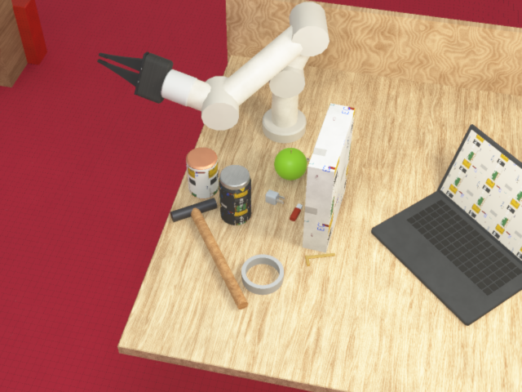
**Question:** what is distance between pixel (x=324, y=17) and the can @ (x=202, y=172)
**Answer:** 46 centimetres

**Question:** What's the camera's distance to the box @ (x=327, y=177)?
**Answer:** 166 centimetres

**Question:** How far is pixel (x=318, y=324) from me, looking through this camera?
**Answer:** 172 centimetres

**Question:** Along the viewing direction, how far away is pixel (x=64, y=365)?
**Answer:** 238 centimetres

